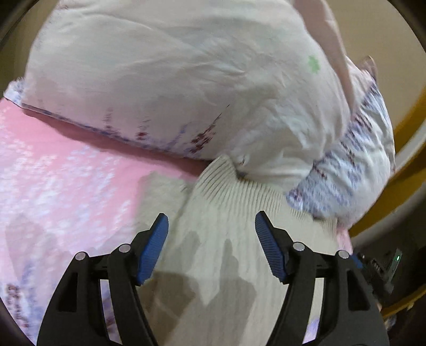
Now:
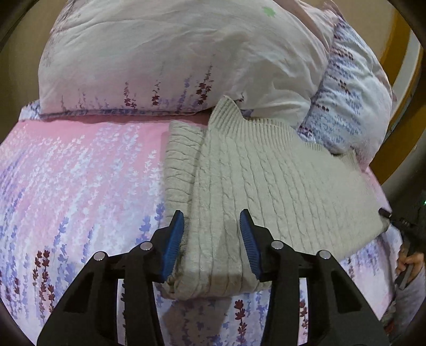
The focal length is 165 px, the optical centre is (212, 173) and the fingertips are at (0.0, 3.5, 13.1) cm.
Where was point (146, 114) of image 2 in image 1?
[129, 142]
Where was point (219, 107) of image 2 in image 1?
[212, 168]
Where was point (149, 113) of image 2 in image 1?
[132, 143]
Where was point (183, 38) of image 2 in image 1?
[194, 71]
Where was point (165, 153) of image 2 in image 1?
[138, 209]
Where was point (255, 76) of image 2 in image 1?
[267, 142]
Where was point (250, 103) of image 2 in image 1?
[249, 167]
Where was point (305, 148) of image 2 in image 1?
[289, 211]
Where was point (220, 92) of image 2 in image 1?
[219, 148]
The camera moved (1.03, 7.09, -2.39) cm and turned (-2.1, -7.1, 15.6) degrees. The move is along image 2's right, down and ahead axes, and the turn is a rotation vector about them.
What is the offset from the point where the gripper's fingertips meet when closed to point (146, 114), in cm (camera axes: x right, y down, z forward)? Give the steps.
In image 1: (129, 142)
Lens distortion: too large to triangulate
Estimated depth ≈ 21.8 cm
Right of the camera ≈ -9.7 cm
Down from the camera ≈ -8.8 cm
From the fingertips = (right, down, depth) - fingertips = (-9.7, -8.8, 21.8) - (0.0, 3.5, 13.1) = (-9.7, -12.3, 8.7) cm
Is that point where the fingertips would close? no
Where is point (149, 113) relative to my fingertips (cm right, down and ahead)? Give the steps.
In image 1: (132, 143)
Lens distortion: too large to triangulate
Estimated depth ≈ 21.9 cm
Right of the camera ≈ -9.3 cm
Down from the camera ≈ -8.8 cm
From the fingertips = (right, down, depth) - fingertips = (-9.3, -8.8, 21.9) - (0.0, 3.5, 13.1) = (-9.3, -12.3, 8.8) cm
Is that point where the fingertips would close? no
